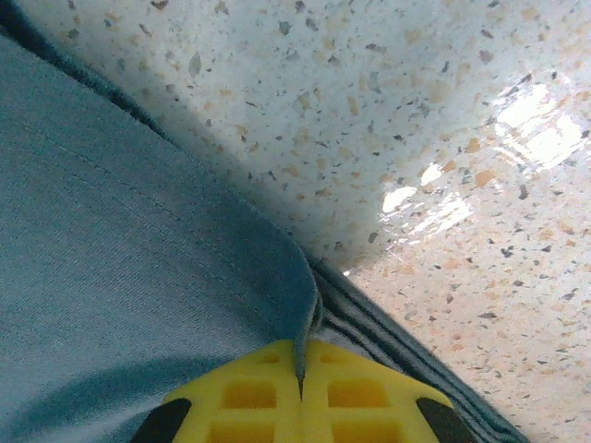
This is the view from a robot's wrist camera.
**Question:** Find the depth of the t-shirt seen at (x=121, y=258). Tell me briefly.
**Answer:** Somewhere near 99 mm.

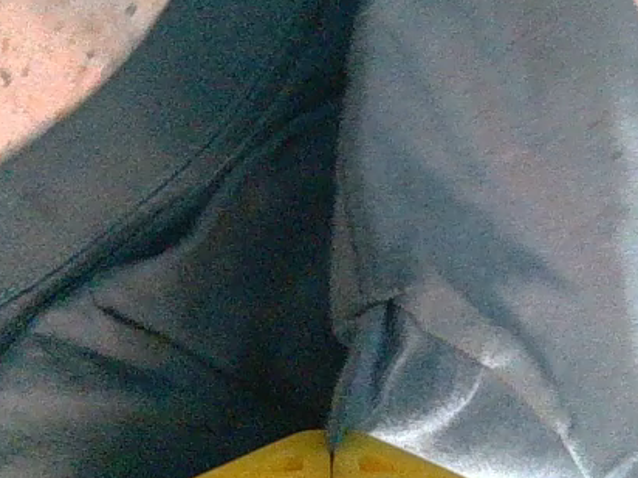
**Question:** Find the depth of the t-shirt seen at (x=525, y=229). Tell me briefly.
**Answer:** Somewhere near 178 mm.

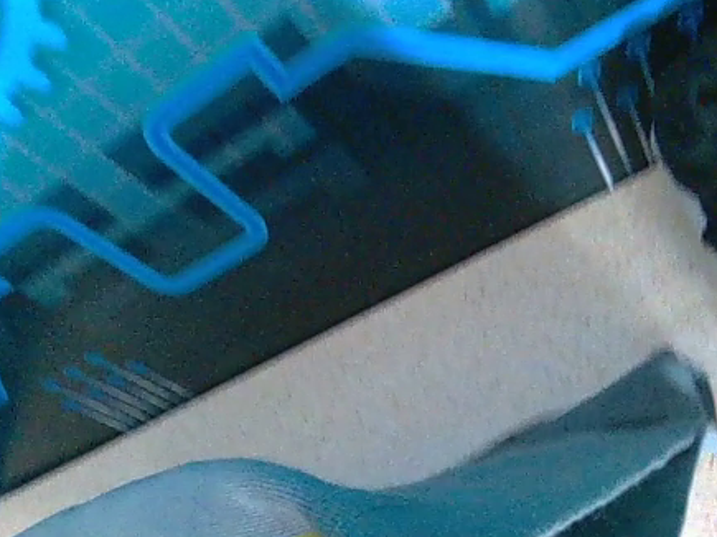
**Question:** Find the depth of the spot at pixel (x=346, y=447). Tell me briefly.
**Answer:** Somewhere near 584 mm.

